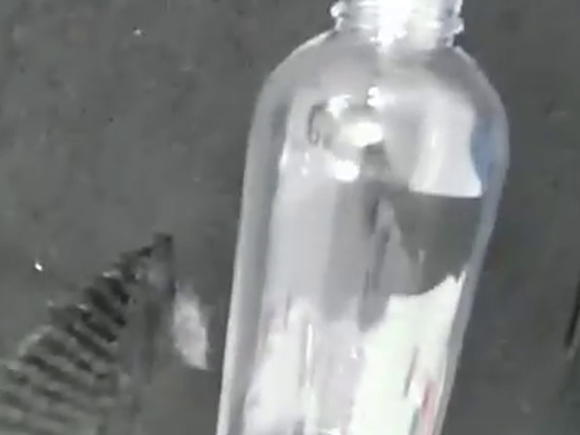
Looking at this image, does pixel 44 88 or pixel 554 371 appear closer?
pixel 44 88

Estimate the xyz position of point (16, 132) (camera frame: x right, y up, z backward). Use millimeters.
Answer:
(-52, 16, -132)

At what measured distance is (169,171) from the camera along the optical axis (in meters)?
0.140

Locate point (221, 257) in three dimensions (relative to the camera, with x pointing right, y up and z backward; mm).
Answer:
(-15, -8, -150)

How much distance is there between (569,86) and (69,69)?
0.322 feet

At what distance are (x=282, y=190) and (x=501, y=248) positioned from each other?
0.061 m

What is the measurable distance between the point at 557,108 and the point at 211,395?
0.317 feet

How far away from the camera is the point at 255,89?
136 mm

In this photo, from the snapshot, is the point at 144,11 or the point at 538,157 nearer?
the point at 144,11

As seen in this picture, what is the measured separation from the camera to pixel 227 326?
0.157 metres

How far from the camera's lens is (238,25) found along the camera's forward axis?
13.0 centimetres

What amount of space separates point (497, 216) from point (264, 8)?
0.219 ft

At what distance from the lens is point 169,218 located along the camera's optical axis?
0.473 feet

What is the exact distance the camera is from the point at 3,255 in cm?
14.2

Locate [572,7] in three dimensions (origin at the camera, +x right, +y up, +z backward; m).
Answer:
(0.054, 0.040, -0.137)

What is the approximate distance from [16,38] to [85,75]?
0.014 metres

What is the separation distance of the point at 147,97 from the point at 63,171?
0.074 feet

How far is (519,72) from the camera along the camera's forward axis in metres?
0.141

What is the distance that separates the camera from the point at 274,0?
12.9 cm

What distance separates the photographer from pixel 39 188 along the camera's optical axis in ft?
0.451
